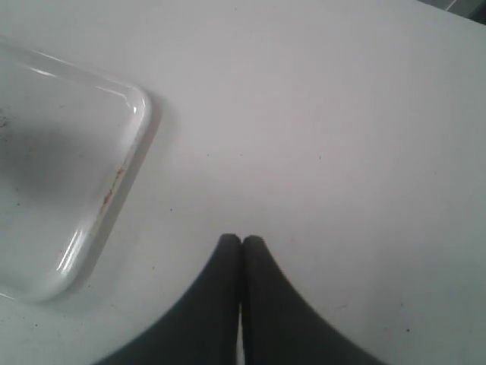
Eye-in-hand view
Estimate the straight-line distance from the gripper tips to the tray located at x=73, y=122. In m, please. 0.260
